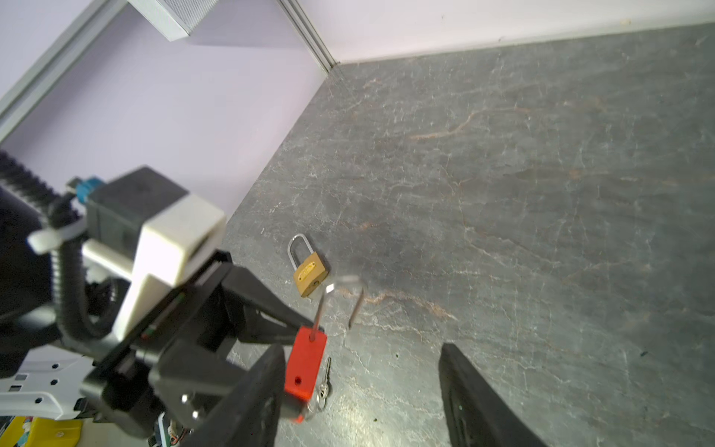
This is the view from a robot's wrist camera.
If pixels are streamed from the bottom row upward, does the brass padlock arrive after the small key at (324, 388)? Yes
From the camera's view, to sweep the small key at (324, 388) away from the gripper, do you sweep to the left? Yes
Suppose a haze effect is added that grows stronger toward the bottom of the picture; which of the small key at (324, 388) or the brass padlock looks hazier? The small key
